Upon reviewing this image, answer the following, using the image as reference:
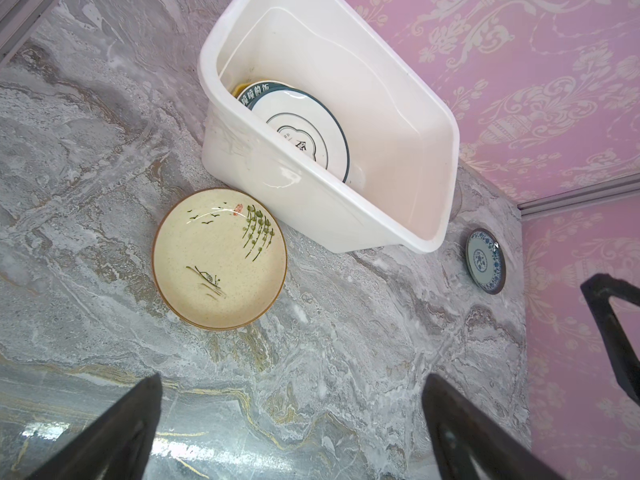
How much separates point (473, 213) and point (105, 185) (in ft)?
2.588

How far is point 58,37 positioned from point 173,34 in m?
0.150

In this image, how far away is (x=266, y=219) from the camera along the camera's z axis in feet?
1.304

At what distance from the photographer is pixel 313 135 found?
44.8 cm

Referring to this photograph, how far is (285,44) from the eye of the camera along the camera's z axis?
385 mm

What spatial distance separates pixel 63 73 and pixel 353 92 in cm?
39.7

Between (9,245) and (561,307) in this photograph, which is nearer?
(9,245)

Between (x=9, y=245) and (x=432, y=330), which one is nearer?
(x=9, y=245)

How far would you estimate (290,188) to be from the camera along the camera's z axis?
32.2cm

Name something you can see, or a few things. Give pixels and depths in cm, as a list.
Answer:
- blue-patterned plate (485, 261): 72.3 cm
- white plastic bin (285, 195): 34.5 cm

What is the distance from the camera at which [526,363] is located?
735 millimetres

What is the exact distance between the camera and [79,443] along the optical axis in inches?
2.36

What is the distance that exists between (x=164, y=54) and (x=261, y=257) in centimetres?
32.5

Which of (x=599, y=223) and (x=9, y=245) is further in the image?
(x=599, y=223)

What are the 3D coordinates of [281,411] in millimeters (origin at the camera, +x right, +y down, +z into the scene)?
(-57, 227, 381)

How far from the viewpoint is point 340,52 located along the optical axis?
383mm

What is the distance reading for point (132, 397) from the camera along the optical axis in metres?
0.076

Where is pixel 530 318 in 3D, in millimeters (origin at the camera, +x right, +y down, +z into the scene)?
(572, 201, 814)
